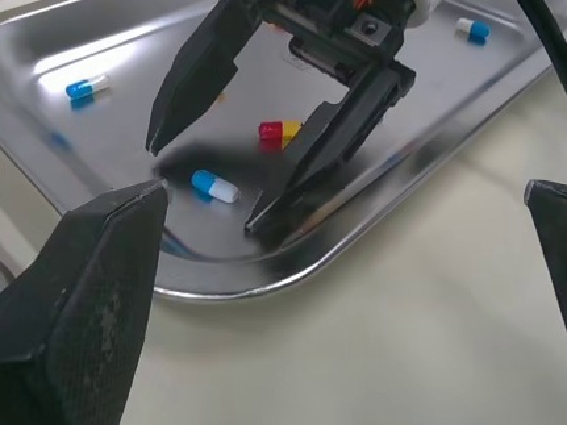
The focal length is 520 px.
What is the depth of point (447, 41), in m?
0.312
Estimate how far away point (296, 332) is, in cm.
15.9
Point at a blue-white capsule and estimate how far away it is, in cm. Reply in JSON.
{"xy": [82, 88], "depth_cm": 24.4}
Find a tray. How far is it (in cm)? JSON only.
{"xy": [8, 67], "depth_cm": 24.0}
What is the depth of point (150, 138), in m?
0.206
